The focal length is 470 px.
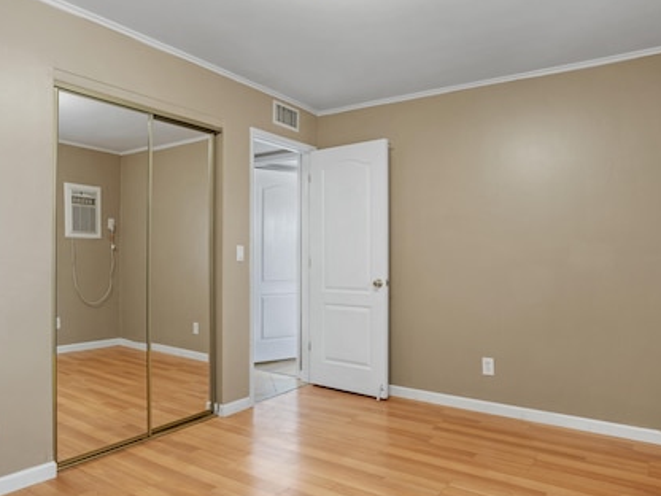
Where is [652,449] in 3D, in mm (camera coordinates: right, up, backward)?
(2020, -1269, -3014)

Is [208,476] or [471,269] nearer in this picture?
[208,476]

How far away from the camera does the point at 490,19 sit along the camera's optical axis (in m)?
2.82

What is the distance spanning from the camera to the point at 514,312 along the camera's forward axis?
3613 mm

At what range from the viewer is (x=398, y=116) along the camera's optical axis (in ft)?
13.8

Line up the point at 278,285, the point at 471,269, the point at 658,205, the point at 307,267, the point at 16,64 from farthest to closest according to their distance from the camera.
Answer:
the point at 278,285
the point at 307,267
the point at 471,269
the point at 658,205
the point at 16,64

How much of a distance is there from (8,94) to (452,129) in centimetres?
304

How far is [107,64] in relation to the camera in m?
2.79

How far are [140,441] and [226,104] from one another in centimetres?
245

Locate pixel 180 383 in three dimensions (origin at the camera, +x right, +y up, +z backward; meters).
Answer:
(-1.07, -0.97, -3.29)

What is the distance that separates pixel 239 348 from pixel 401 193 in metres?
1.89

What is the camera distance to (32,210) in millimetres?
2426

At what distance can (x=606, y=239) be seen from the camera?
130 inches

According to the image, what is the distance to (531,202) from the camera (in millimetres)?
3588

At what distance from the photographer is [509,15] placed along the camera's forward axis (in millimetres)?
2771

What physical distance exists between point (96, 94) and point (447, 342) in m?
3.06

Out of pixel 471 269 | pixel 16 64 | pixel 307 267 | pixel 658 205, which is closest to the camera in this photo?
pixel 16 64

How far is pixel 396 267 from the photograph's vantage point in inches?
163

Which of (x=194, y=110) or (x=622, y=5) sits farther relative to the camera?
(x=194, y=110)

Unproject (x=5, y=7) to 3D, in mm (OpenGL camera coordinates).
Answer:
(-1614, 1190, -2347)

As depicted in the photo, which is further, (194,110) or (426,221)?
(426,221)

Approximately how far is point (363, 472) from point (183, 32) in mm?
2801

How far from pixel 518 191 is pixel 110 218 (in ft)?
9.43
